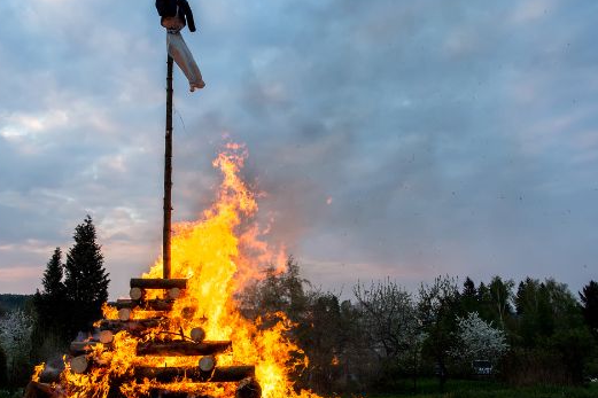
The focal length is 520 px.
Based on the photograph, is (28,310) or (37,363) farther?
(28,310)

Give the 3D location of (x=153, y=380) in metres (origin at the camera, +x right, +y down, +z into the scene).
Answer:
(-2.97, 3.71, 10.15)

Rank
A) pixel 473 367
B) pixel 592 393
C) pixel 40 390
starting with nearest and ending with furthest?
pixel 40 390
pixel 592 393
pixel 473 367

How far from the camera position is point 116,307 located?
1137cm

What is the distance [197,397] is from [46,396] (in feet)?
9.72

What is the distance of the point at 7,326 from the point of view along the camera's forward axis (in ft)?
140

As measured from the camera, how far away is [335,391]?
77.2 feet

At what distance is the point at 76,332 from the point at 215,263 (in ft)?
111

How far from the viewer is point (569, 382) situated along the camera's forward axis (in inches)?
777

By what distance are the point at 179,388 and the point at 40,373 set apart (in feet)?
10.3

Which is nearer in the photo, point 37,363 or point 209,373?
point 209,373

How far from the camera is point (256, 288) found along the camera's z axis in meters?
26.0

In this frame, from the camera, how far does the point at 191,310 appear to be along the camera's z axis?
38.1 feet

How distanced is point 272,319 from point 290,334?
1.13 meters

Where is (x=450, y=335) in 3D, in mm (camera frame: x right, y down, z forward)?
(8021, 7399, 28652)

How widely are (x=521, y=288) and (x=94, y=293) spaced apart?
189 feet

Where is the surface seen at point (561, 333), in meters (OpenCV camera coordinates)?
(14.64, 7.65, 30.78)

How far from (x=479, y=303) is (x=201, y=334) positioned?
49078mm

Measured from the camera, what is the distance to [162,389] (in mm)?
9841

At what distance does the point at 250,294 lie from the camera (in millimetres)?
26027

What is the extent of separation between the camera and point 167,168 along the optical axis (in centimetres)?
1194

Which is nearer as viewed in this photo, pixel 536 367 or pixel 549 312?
pixel 536 367

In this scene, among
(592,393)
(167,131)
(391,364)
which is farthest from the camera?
(391,364)
